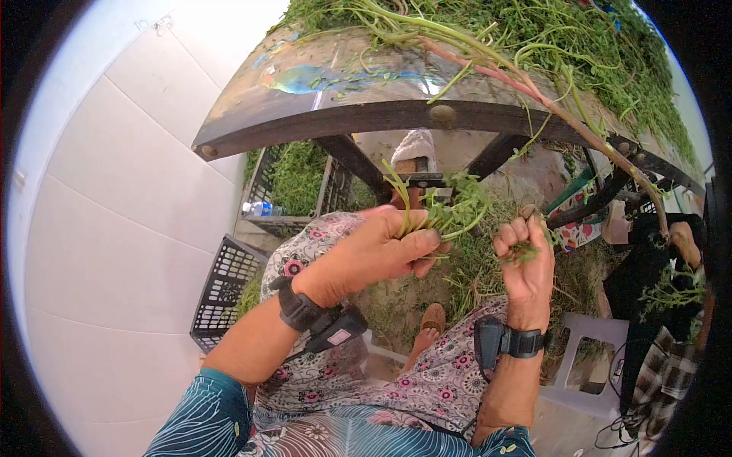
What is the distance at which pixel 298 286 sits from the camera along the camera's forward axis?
202mm

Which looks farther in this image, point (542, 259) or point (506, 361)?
point (506, 361)

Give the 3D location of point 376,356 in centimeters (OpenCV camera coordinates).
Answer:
(4.3, 46.5, 81.5)

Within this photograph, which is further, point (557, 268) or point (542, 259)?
point (557, 268)

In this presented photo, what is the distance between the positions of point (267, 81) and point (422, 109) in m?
0.246

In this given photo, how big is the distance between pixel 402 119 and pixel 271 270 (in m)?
0.229

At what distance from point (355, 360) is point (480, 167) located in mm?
436

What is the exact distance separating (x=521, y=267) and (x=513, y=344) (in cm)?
9.6

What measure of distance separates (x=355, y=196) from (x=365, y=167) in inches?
21.65

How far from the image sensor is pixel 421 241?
0.202 m

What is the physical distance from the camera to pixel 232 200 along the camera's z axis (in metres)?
1.151

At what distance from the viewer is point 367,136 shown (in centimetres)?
112.7

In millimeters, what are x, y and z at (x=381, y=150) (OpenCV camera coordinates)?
(84, -429, 1121)

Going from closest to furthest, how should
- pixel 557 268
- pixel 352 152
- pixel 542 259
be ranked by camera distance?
1. pixel 542 259
2. pixel 352 152
3. pixel 557 268

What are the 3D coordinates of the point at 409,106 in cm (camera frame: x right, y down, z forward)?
(4.6, -13.5, 21.5)

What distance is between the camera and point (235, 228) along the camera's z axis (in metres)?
1.172

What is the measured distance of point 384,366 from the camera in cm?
79.8

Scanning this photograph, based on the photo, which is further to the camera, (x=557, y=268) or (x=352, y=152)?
(x=557, y=268)

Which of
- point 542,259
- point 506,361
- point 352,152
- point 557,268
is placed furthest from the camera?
point 557,268

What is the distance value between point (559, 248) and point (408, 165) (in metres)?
0.790

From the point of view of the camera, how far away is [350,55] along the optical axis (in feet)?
0.843

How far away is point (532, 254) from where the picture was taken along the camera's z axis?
21.3cm

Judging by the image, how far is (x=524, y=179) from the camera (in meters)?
0.910
